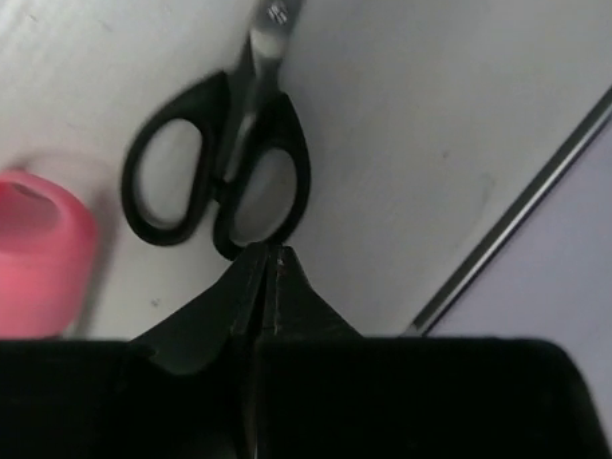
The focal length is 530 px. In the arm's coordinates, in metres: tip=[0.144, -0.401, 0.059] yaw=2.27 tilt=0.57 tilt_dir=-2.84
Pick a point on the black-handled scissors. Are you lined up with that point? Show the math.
Black-handled scissors: at (243, 117)
Going straight down, the gripper lands at: (245, 202)
Error right in the image ≈ -0.001 m
Error up in the image ≈ 0.030 m
Image right, in the arm's axes = (cos(yaw), sin(yaw)) = (cos(2.27), sin(2.27)) = (-0.644, 0.765)
Image up, in the arm's axes = (-sin(yaw), cos(yaw)) = (-0.765, -0.644)
Move = error right · image right + error up · image up = -0.001 · (-0.644, 0.765) + 0.030 · (-0.765, -0.644) = (-0.022, -0.020) m
Target = tip + move = (0.144, -0.401) + (-0.022, -0.020) = (0.122, -0.421) m
Length of the move = √((-0.022)² + (-0.020)²) = 0.030 m
Lined up (within 0.02 m)? 0.030 ≥ 0.02, so no
